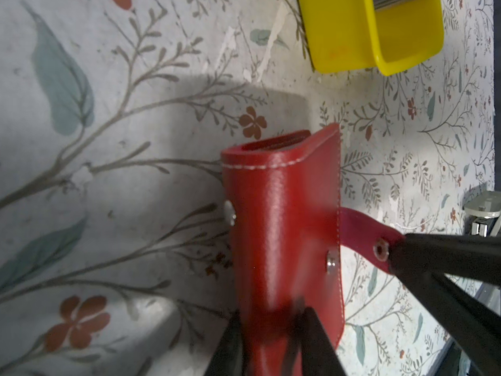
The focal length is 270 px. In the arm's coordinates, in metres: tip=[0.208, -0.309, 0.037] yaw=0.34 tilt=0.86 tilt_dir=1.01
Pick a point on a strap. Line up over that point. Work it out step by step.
Strap: at (357, 225)
Where the gripper would land: (270, 326)
Offset right in the image ~ 0.056 m
Offset up in the image ~ 0.027 m
Image right, in the arm's axes = (cos(yaw), sin(yaw)) = (cos(0.34), sin(0.34)) = (0.943, 0.333)
Image up, in the arm's axes = (-sin(yaw), cos(yaw)) = (-0.333, 0.943)
Move = offset right * image right + offset up * image up = 0.056 * (0.943, 0.333) + 0.027 * (-0.333, 0.943) = (0.044, 0.044) m
New position = tip + move = (0.208, -0.309) + (0.044, 0.044) = (0.252, -0.265) m
Distance to move = sqrt(0.044**2 + 0.044**2) = 0.062 m
Lined up before the move (within 0.02 m)? 0.062 >= 0.02, so no
